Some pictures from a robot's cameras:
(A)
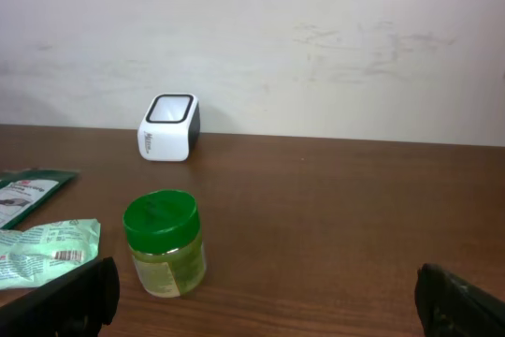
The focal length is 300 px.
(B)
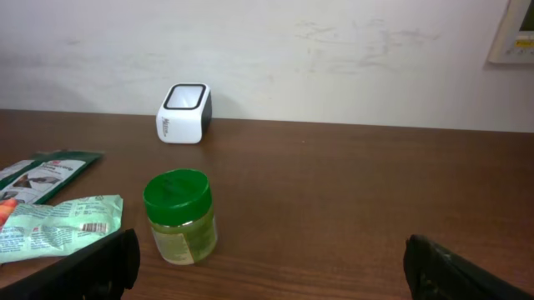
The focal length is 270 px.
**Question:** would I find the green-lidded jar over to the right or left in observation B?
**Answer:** left

